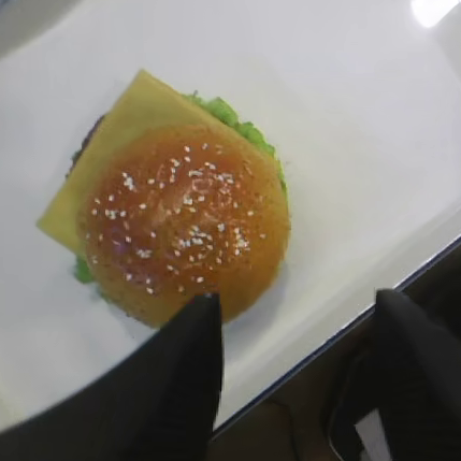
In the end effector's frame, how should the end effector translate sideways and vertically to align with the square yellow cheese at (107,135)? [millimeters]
In the gripper frame, pointing the fingers straight at the square yellow cheese at (107,135) calls for a shift of 84 millimeters left and 20 millimeters up.
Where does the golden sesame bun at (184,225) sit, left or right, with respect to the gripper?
Left, that's it.
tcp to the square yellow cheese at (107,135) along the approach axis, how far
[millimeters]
The square yellow cheese at (107,135) is 143 millimeters ahead.
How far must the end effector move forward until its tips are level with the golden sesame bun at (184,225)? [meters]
0.098 meters ahead.
